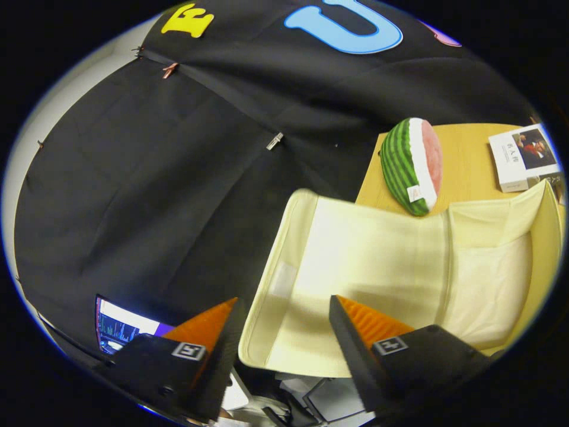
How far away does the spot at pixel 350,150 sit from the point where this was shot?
Around 82.0cm
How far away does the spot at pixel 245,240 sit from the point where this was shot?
Around 76.8cm
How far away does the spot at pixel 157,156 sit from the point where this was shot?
Around 58.2cm
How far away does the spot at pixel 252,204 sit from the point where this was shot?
Around 78.3cm
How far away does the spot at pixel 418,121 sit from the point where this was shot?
Around 36.3cm
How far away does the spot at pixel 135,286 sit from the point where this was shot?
Around 51.5cm
